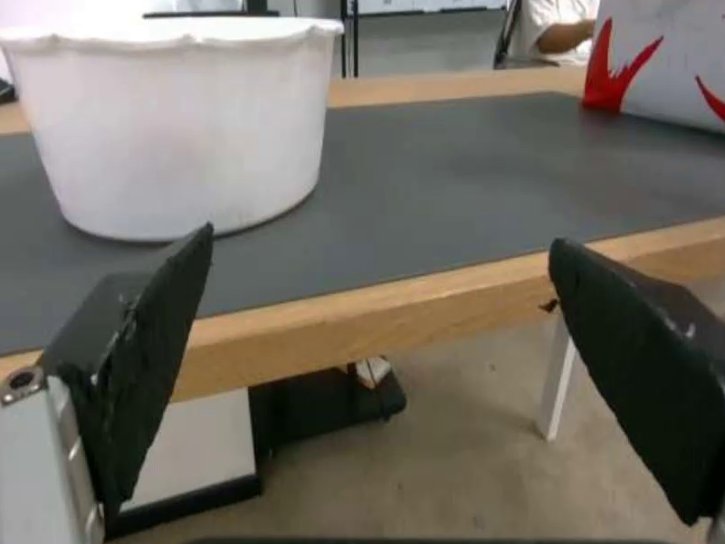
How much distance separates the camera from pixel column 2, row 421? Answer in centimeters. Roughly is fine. 7
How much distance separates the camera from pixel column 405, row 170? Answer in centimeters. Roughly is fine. 39
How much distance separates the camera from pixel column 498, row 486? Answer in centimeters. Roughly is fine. 117
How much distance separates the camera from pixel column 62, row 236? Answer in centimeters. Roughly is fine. 28
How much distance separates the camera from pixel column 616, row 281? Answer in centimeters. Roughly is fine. 10
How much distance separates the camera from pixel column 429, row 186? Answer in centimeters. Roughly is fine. 36
